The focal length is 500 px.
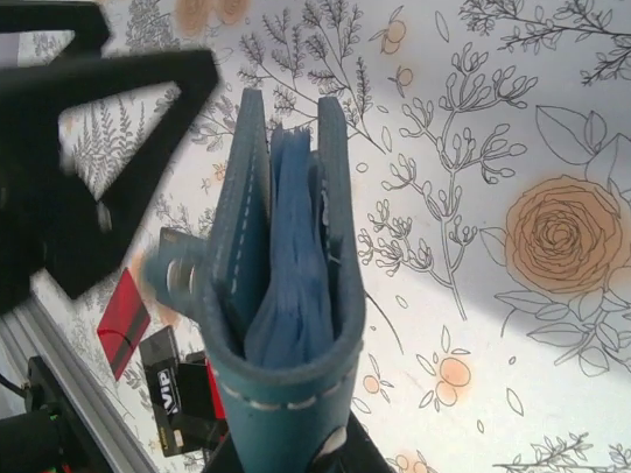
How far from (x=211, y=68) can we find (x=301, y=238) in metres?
0.118

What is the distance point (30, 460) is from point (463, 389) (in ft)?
1.321

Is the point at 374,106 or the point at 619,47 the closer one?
the point at 619,47

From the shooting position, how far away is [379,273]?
0.724 feet

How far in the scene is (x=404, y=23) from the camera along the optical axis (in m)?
0.211

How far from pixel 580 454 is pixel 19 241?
7.43 inches

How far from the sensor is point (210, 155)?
11.99 inches

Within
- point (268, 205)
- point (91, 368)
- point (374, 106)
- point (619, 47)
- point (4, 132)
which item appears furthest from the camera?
point (91, 368)

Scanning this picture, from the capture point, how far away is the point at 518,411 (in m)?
0.180

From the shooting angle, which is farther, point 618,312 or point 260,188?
point 618,312

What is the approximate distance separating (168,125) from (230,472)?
0.400 feet

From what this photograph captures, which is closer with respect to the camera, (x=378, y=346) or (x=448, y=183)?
(x=448, y=183)

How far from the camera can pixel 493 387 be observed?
0.186 m

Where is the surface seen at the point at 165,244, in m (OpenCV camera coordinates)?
(-0.102, 0.005, 0.336)

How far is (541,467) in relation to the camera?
0.572 ft

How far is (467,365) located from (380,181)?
83 mm

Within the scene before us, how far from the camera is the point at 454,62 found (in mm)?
196

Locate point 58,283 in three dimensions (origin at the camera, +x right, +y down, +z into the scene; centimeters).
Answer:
(-7.4, 1.4, 14.0)

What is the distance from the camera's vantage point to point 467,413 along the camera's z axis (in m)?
0.193

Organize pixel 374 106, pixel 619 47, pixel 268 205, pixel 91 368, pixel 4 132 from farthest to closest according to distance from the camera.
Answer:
pixel 91 368
pixel 374 106
pixel 619 47
pixel 4 132
pixel 268 205

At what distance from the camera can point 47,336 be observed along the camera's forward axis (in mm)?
511

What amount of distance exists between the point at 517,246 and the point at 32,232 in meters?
0.157

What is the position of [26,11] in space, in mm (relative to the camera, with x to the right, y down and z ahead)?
(-110, -86, 187)
